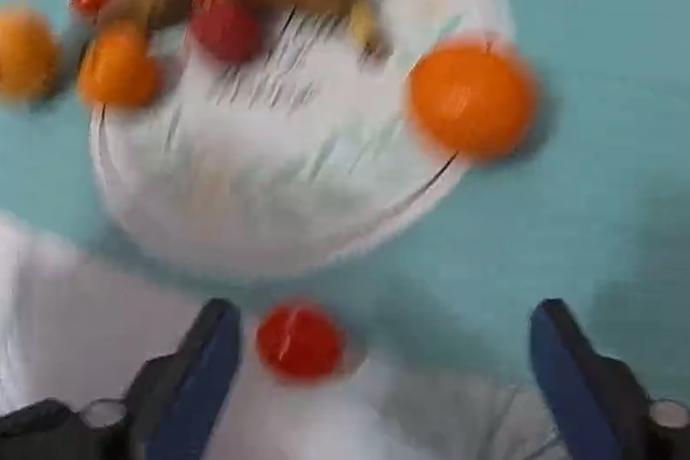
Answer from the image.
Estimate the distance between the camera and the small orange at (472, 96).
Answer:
roughly 0.173 m
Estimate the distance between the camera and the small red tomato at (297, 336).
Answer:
roughly 0.160 m
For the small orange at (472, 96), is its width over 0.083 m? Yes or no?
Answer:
no
